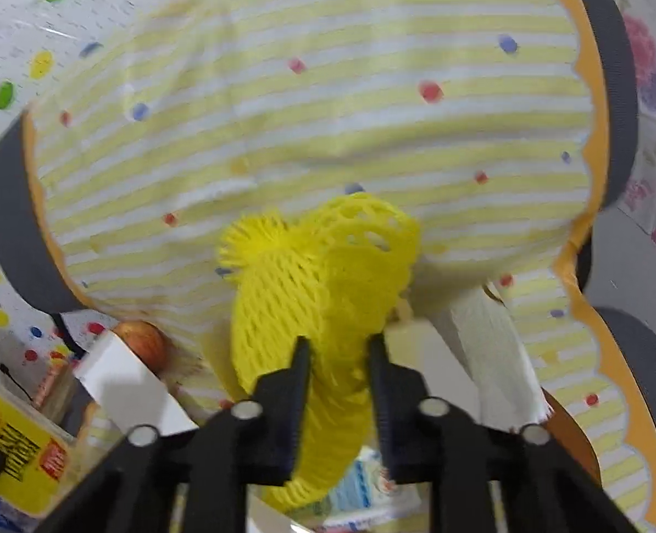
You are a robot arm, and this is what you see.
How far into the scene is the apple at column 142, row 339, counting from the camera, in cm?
34.7 centimetres.
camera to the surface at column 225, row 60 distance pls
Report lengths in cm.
20.9 centimetres.
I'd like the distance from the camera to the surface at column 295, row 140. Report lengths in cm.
23.2 centimetres.
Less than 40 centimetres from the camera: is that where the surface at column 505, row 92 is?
Yep.
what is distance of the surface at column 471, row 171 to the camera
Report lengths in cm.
23.6 centimetres.
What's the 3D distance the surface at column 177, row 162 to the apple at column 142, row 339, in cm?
22.1 centimetres.
